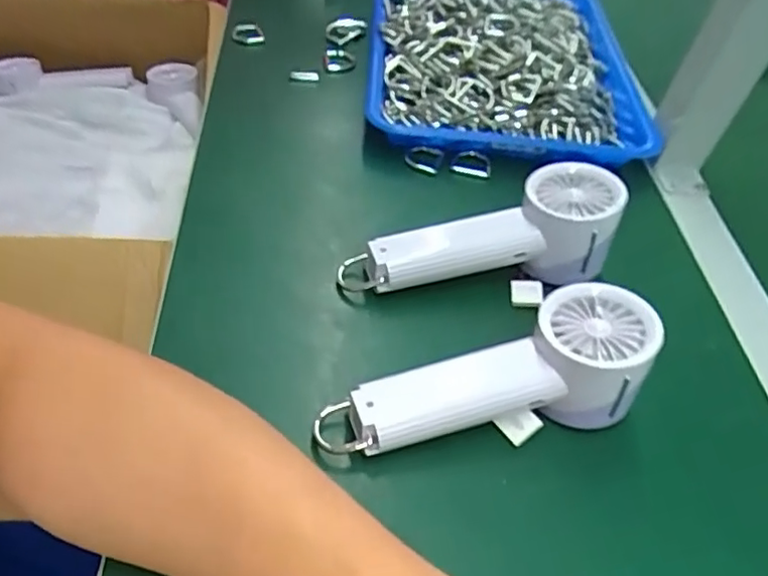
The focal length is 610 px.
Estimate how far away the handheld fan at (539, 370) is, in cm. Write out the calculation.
Edges: (319, 413), (649, 372)
Real size ≈ 19.4 cm
Size in the image = √((649 - 319)² + (413 - 372)²) = 333 px
Distance from the camera = focal length · real size / size in the image = 610 · 19.4 / 333 = 35.5 cm
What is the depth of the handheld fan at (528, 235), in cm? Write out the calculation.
Edges: (338, 266), (608, 251)
Real size ≈ 19.1 cm
Size in the image = √((608 - 338)² + (266 - 251)²) = 270 px
Distance from the camera = focal length · real size / size in the image = 610 · 19.1 / 270 = 43.2 cm
